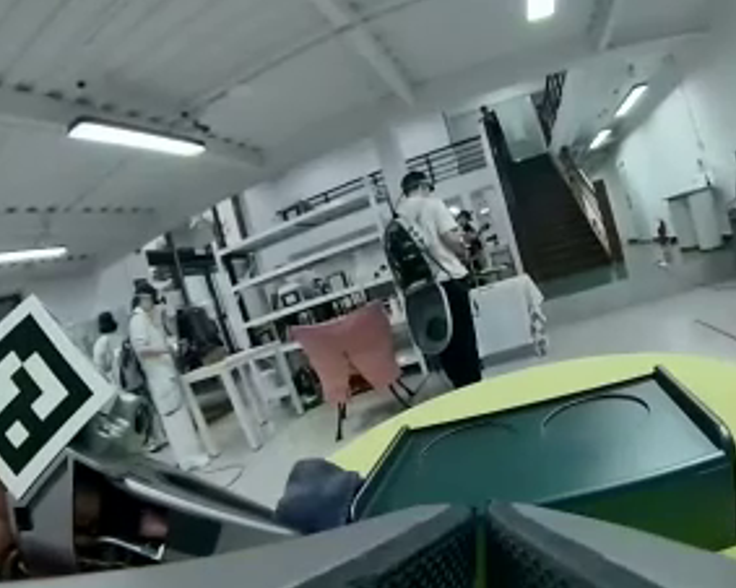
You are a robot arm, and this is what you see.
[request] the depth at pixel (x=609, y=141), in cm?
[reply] about 407.9 cm
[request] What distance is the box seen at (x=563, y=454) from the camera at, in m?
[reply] about 0.231 m
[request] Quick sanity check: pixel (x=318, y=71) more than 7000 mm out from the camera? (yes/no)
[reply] no
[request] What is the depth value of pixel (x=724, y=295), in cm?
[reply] about 254.8 cm
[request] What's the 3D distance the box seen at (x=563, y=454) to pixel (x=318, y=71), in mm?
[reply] about 3774 mm
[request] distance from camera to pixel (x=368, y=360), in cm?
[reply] about 278.6 cm
